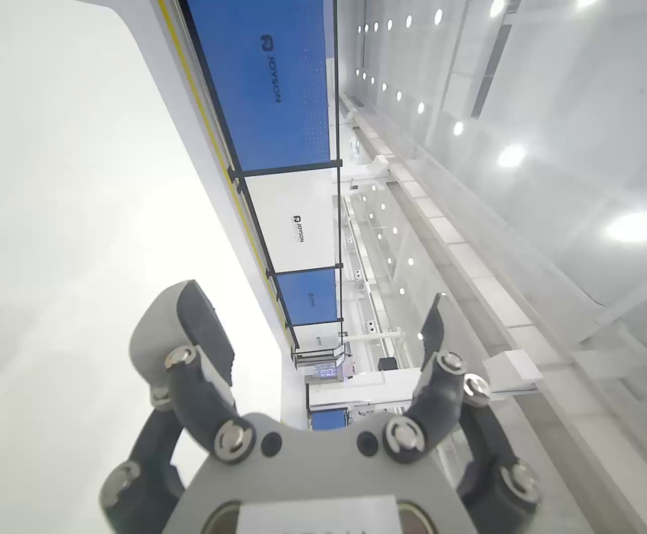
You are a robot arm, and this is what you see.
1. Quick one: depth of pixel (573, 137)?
2.37 metres
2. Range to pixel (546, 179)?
2.74 metres
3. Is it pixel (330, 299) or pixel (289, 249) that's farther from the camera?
Pixel (330, 299)
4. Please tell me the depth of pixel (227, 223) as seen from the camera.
2.04 metres
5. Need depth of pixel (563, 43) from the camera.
2.28 metres
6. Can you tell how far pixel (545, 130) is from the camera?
2.67 metres
